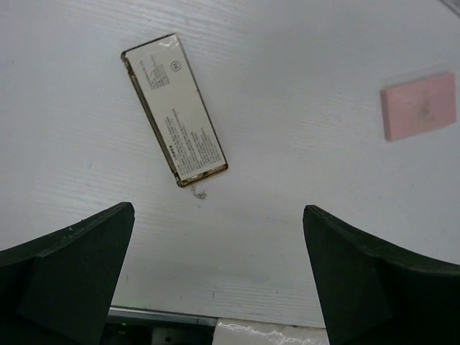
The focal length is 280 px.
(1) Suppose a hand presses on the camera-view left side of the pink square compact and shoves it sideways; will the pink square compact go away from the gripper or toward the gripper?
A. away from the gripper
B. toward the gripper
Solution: A. away from the gripper
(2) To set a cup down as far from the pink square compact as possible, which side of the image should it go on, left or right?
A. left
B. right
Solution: A. left
